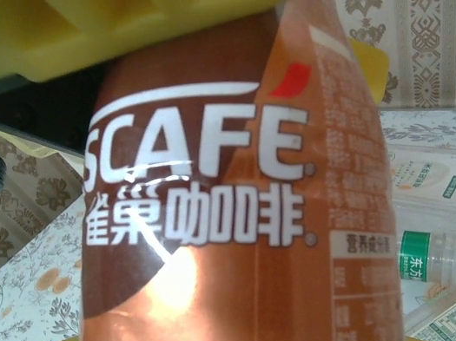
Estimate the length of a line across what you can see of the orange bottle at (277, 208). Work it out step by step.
True size ~ 5.4 cm
Edge pixels: (87, 208), (391, 208)
Size in pixels = 391 - 87 = 304 px
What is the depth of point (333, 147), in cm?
5.4
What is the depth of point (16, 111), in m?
0.074
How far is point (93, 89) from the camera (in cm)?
9.3
